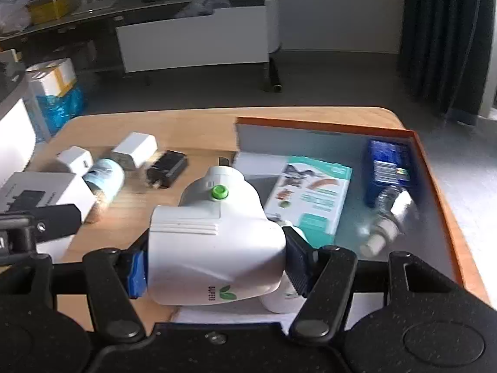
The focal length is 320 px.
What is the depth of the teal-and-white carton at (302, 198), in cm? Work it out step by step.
True size ≈ 6.6 cm
Endpoints: (272, 191), (341, 209)
Size in pixels = √((341 - 272)² + (209 - 191)²) = 71 px
Depth = focal length · true size / size in pixels = 320 · 6.6 / 71 = 29.7 cm
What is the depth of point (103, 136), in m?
0.479
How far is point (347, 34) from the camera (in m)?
1.479
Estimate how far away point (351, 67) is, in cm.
151.0
